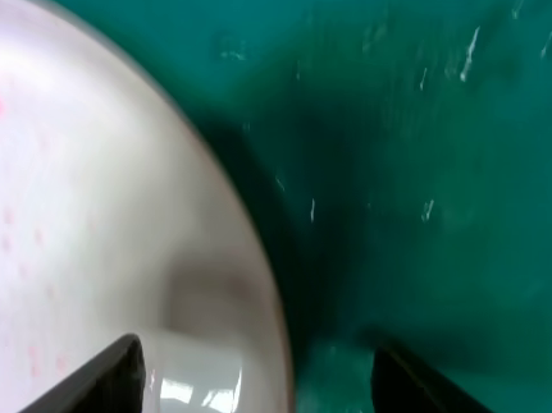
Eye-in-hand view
How far away from the viewer does the plate at (4, 170) sit?
Answer:
10.5 cm
What's the distance to the spot at (261, 257) from the camera position?
Answer:
10.3 cm
Please report the distance between the lens and the tray at (492, 131).
Answer:
9.5 cm
Is the spot at (28, 122) at less than 6 cm from the camera?
Answer:
No
